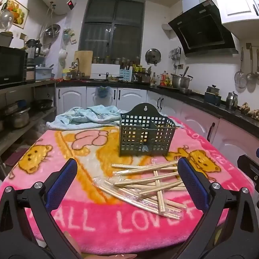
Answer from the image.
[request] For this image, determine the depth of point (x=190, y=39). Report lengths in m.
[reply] It's 1.102 m away.
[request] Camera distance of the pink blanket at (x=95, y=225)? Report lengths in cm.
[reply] Its depth is about 16.6 cm.
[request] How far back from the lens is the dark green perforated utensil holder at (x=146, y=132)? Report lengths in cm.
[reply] About 38.2 cm.
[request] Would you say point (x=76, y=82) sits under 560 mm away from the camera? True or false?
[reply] false
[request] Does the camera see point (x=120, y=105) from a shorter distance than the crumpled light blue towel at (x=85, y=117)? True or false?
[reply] false
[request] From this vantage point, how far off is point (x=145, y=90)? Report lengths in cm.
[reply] Maybe 161.5 cm.
